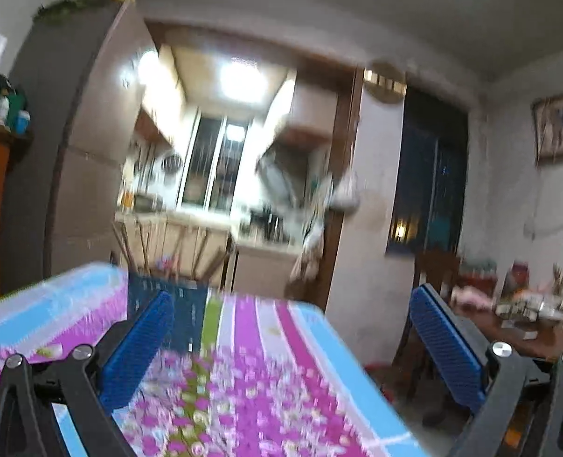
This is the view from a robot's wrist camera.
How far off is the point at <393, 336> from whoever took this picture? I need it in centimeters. 189.9 centimeters
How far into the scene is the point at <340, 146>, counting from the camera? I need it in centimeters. 184.0 centimeters
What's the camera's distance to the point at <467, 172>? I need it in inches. 81.7 inches
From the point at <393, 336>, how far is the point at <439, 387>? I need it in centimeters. 54.7 centimeters
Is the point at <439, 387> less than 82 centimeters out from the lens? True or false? false
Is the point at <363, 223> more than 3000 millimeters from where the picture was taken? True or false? false
